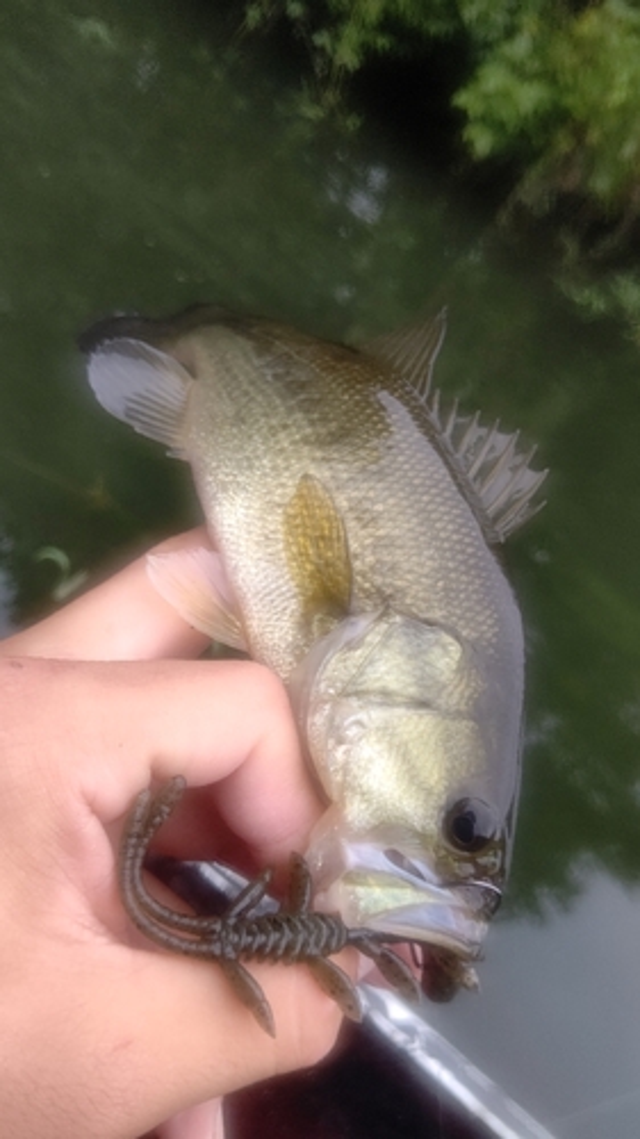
The soft plastic lure — depth in inches? No need to be exact. Format: JSON

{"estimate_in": 9}

distance the soft plastic lure at x=251, y=926 and point x=488, y=709
In inches, please. No need to be exact. Format: JSON

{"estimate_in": 3}

What's the distance to point x=169, y=962 from the camera position in inches? No need to be exact. Format: JSON

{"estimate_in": 8}

Say which is more distant from the camera: point x=7, y=830 or point x=488, y=709. Format: JSON

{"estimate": "point x=488, y=709"}

What's the distance from my viewpoint to point x=408, y=800 in inches? No need to be exact. Format: JSON

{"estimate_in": 11}

Determine the distance from point x=169, y=962 to point x=408, y=800. In inches, please. No need to be exact. Format: JSON

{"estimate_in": 3}

